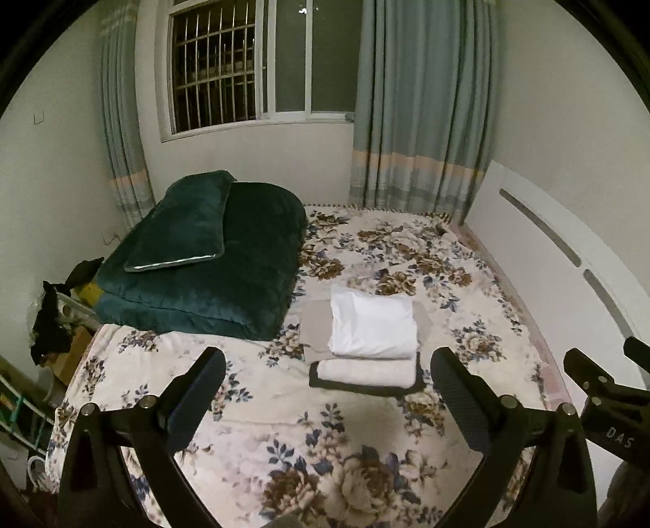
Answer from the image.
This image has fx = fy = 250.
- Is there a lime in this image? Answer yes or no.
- no
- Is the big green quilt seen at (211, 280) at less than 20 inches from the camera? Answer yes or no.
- no
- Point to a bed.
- (467, 284)
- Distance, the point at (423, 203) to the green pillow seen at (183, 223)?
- around 56.3 inches
